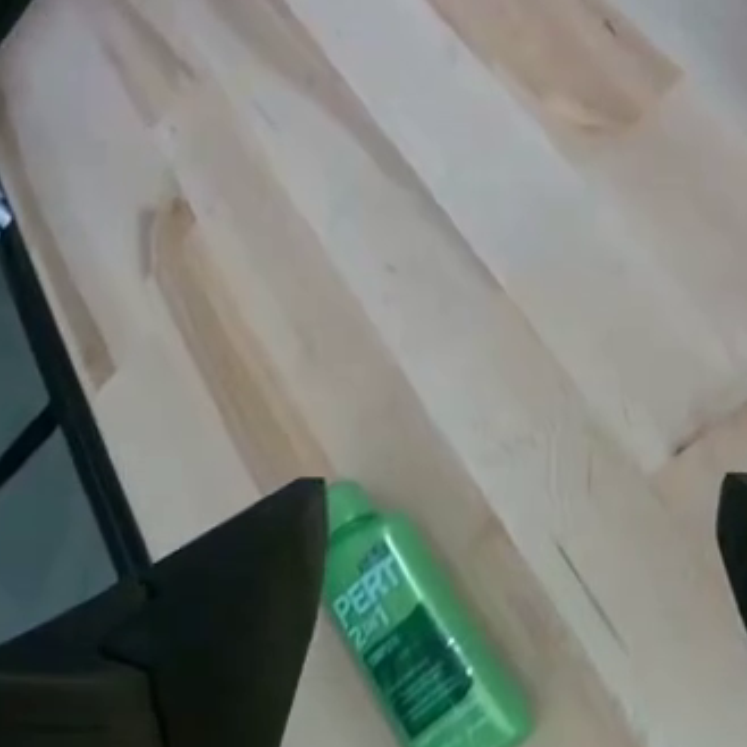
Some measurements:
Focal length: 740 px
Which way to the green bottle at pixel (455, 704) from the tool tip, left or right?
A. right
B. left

B. left

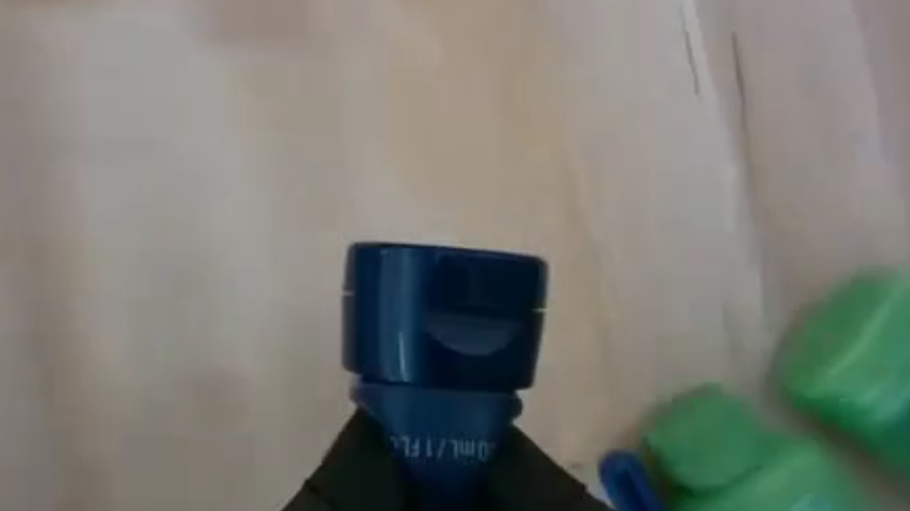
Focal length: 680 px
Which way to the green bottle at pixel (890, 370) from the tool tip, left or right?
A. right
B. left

A. right

